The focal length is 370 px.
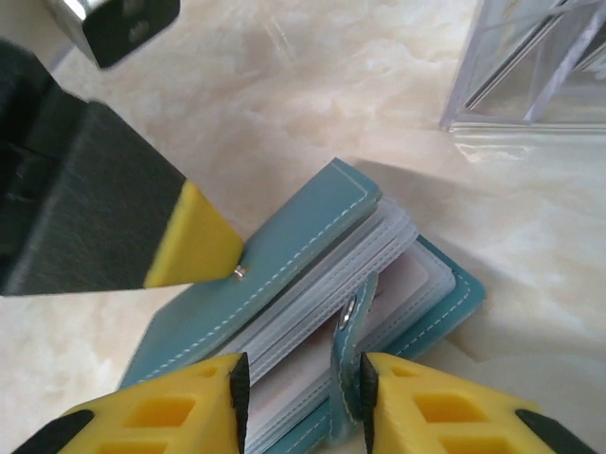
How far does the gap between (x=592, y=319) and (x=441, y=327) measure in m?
0.04

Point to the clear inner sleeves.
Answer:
(327,284)

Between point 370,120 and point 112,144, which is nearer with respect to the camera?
point 112,144

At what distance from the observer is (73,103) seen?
0.11 metres

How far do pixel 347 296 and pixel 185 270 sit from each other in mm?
52

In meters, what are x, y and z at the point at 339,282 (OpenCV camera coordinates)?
(0.010, 0.015, 0.108)

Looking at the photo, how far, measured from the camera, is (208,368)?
81 millimetres

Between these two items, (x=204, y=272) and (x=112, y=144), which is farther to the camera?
(x=204, y=272)

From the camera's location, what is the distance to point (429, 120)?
165 millimetres

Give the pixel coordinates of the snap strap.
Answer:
(352,350)

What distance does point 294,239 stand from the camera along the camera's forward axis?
0.12 metres

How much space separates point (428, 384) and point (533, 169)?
0.329ft

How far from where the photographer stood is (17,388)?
20.4cm

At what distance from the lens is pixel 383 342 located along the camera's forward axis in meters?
0.12

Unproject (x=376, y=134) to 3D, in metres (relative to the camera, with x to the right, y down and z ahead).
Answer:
(0.034, -0.045, 0.174)

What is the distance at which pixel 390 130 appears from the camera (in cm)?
17.2

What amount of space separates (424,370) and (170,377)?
0.174ft

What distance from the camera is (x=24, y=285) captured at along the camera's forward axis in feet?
0.32

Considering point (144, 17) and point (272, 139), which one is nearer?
point (144, 17)
